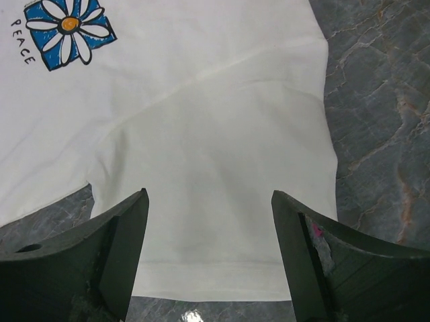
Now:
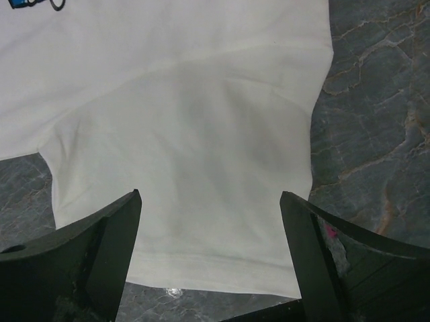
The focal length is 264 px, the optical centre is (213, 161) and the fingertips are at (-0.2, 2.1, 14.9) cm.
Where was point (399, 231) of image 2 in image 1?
[425, 212]
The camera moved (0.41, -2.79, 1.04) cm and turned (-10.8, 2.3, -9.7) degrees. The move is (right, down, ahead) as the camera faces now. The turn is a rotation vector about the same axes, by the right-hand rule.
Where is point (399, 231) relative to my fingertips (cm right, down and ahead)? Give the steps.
In image 1: (425, 212)
Lens distortion: small
Without the rotation = (425, 212) rotated by (10.8, -2.3, 9.7) degrees = (396, 193)
Shift in y = 193 − 231 = -38 px
Pixels from centre = 193 − 161 = 32 px
Depth = (focal length × move down − pixels from centre × move ahead) / shift = (264 × (-2.79) − 32 × 1.04) / (-38) = (-736.56 − 33.28) / (-38) = -769.84 / (-38) = 20.3 cm
Right of the camera ≈ 14.5 cm
Down from the camera ≈ 5.5 cm
From the fingertips = (right, down, depth) − fingertips = (14.5, 5.5, 20.3) − (-0.2, 2.1, 14.9) = (14.7, 3.4, 5.4) cm
Between the fingers? no
